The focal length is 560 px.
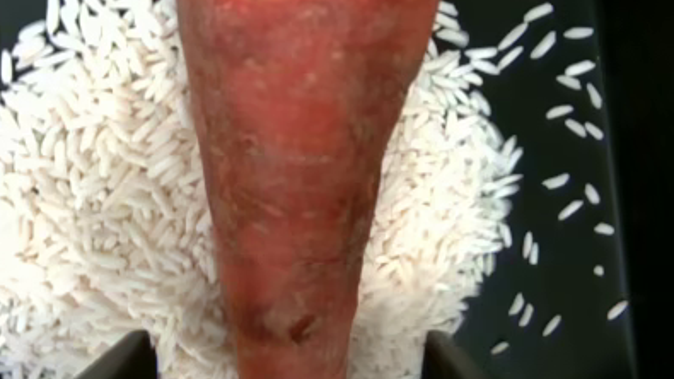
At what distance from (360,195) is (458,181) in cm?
4.6

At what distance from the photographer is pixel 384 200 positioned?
0.119 meters

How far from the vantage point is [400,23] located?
0.071m

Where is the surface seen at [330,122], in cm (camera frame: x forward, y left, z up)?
(7.3, 0.1, 0.9)

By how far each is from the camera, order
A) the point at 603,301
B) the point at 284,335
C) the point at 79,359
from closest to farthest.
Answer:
the point at 284,335 → the point at 79,359 → the point at 603,301

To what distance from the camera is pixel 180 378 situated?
12.7 cm

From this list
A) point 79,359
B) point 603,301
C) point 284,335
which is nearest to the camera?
point 284,335

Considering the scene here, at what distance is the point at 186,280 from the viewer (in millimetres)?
117

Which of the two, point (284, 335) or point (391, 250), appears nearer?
point (284, 335)

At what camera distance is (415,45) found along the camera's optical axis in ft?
0.244

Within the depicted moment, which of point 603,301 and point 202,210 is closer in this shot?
point 202,210

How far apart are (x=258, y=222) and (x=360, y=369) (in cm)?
7.0

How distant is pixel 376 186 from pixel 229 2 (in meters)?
0.038

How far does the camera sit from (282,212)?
0.263 ft

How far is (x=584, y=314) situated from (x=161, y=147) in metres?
0.119

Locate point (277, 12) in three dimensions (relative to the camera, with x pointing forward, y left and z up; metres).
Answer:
(0.064, 0.007, 0.021)

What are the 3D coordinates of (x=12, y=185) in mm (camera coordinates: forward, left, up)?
(99, 61, 1)

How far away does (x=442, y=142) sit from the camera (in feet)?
0.390

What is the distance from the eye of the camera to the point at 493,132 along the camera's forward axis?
0.401 ft

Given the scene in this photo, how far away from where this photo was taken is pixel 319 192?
0.259 ft

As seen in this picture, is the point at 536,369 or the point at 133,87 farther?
the point at 536,369

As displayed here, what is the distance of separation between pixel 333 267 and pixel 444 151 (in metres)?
0.044

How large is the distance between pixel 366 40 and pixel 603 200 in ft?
0.314
